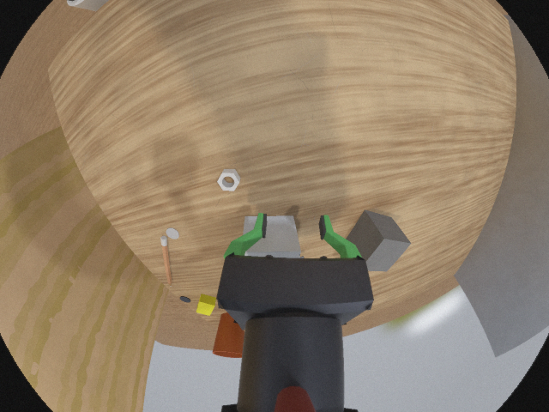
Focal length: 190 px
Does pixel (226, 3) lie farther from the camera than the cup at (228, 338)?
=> No.
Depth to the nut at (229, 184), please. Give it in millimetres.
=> It's about 186 millimetres away.
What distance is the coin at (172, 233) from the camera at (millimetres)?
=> 222 millimetres from the camera.
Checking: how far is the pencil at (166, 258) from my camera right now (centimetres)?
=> It's roughly 24.2 centimetres from the lens.
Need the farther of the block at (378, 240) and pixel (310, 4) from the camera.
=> Probably the block at (378, 240).
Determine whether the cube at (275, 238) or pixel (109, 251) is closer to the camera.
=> The cube at (275, 238) is closest.
